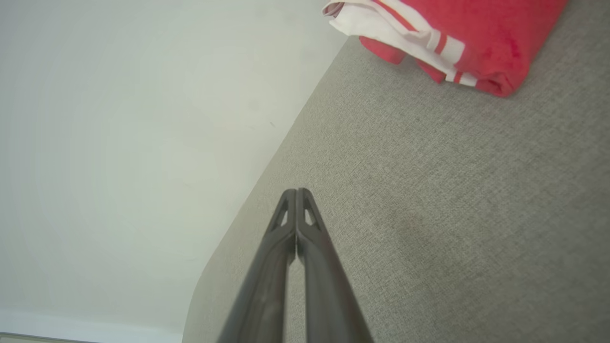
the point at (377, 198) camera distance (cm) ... 18.8
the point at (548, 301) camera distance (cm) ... 9.2
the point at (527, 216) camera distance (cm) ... 10.7
